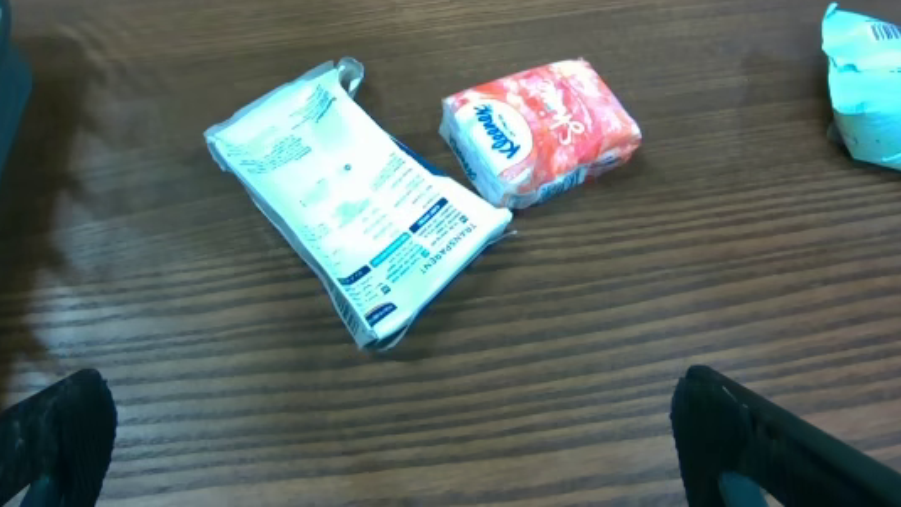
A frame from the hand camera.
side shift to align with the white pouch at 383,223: Left: 0.5cm
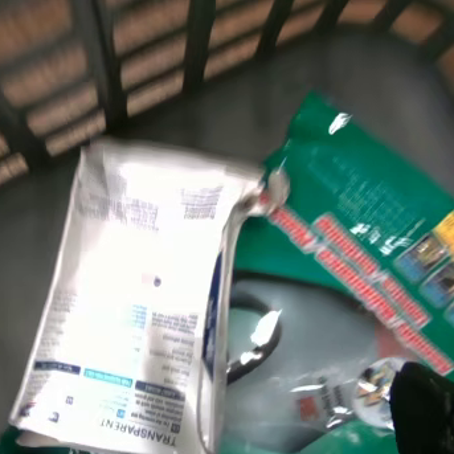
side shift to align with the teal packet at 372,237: Right: 8.5cm
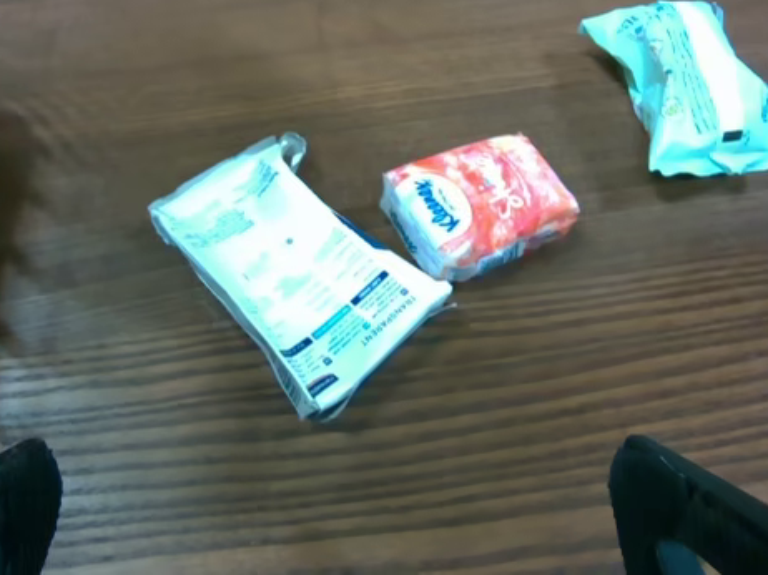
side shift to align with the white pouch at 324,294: Left: 0.5cm
